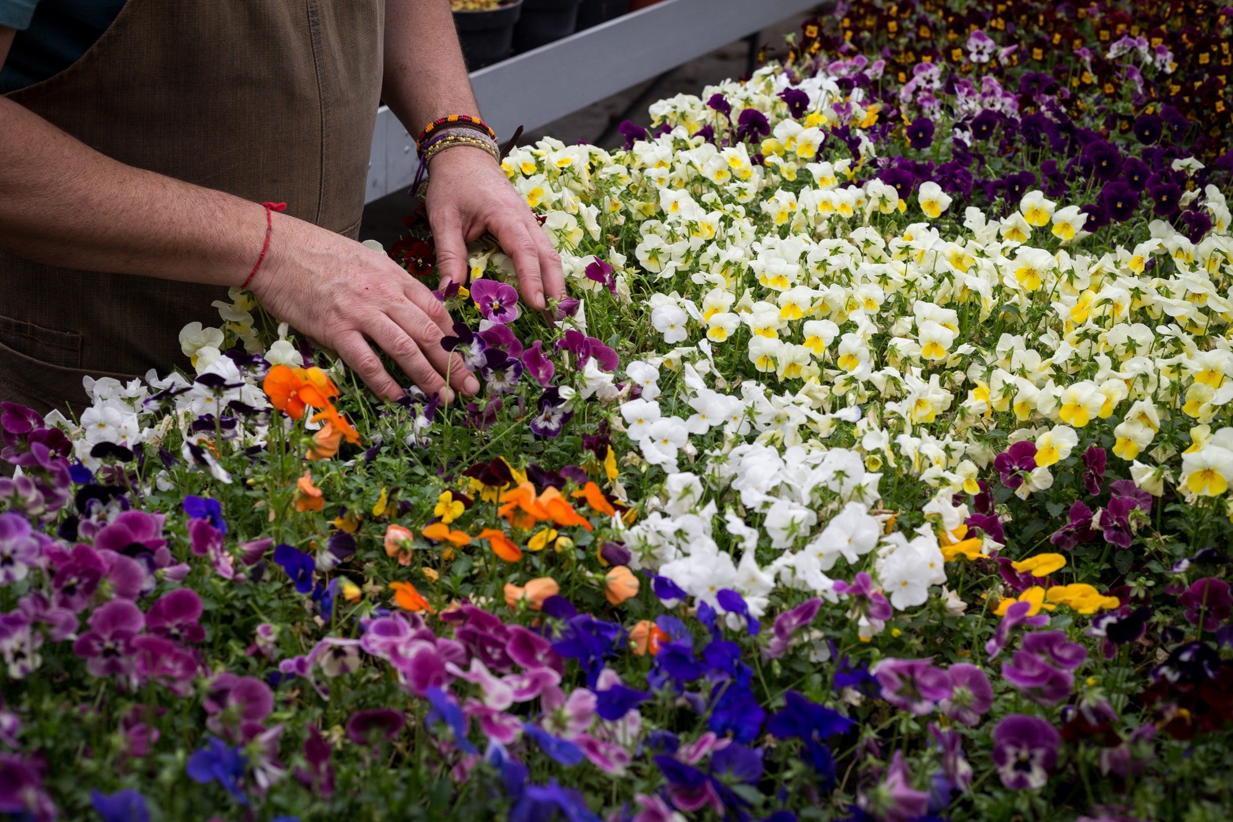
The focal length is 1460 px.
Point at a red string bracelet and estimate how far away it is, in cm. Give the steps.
Location: (267, 232)
Edge pixels: (245, 288), (276, 203)
Span in the image = √((276 - 245)² + (288 - 203)²) = 90 px
True span ≈ 6.6 cm
Depth = focal length × true span / span in the image = 1460 × 6.6 / 90 = 107.1 cm
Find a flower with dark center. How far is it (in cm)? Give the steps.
Location: (1024, 750)
Edge pixels: (1022, 789), (1026, 716)
Span in the image = √((1026 - 1022)² + (789 - 716)²) = 73 px
True span ≈ 4.1 cm
Depth = focal length × true span / span in the image = 1460 × 4.1 / 73 = 82.0 cm
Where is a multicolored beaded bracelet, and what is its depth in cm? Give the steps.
Location: (456, 123)
Edge pixels: (419, 132), (487, 124)
Span in the image = √((487 - 419)² + (132 - 124)²) = 68 px
True span ≈ 6.0 cm
Depth = focal length × true span / span in the image = 1460 × 6.0 / 68 = 128.8 cm
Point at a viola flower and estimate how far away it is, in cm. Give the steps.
Location: (111, 638)
Edge pixels: (95, 675), (126, 600)
Span in the image = √((126 - 95)² + (675 - 600)²) = 81 px
True span ≈ 4.5 cm
Depth = focal length × true span / span in the image = 1460 × 4.5 / 81 = 81.1 cm
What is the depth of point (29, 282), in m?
1.141
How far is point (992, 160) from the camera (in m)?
1.584
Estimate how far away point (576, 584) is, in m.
0.922
